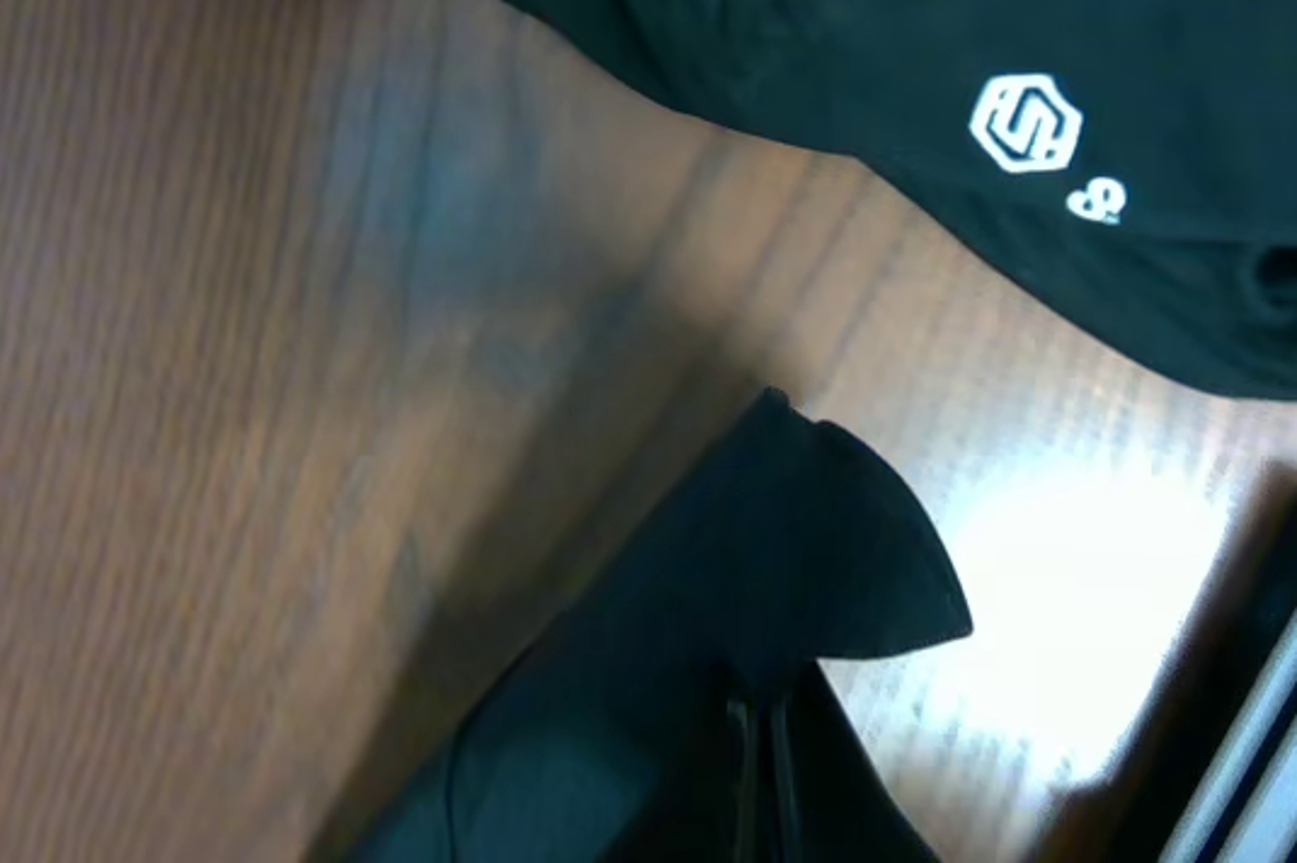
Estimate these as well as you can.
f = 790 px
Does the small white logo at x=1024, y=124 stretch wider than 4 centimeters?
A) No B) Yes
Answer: A) No
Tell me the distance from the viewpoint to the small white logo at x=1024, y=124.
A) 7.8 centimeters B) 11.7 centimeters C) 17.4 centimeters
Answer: C) 17.4 centimeters
